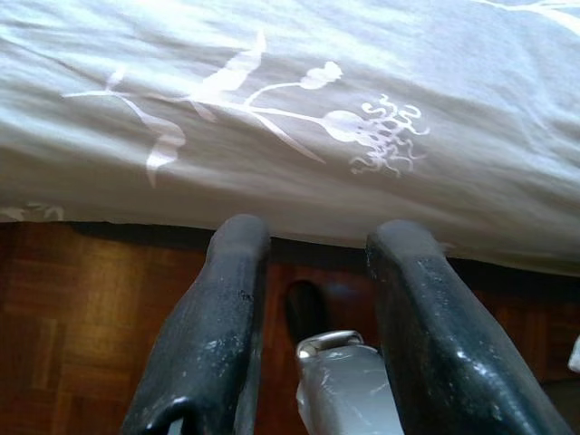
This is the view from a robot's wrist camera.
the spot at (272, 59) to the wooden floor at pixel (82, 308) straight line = 65.1 centimeters
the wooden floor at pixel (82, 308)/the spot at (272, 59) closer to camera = the spot at (272, 59)
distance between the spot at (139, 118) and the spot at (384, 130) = 17.2 centimeters
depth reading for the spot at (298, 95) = 25.2 centimeters
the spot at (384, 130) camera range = 24.3 centimeters
